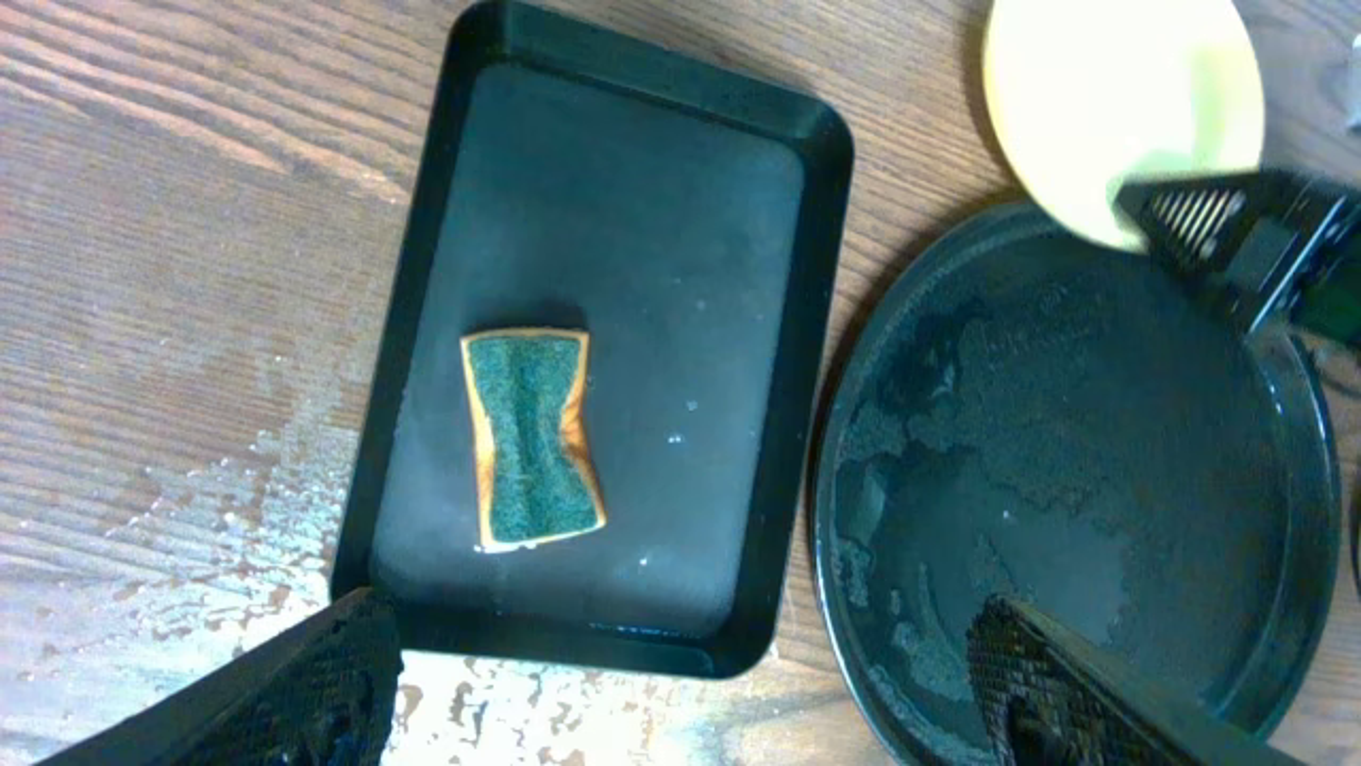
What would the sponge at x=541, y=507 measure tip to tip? 92 mm
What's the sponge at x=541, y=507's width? 46 mm
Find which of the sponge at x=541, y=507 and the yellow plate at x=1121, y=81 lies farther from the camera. the yellow plate
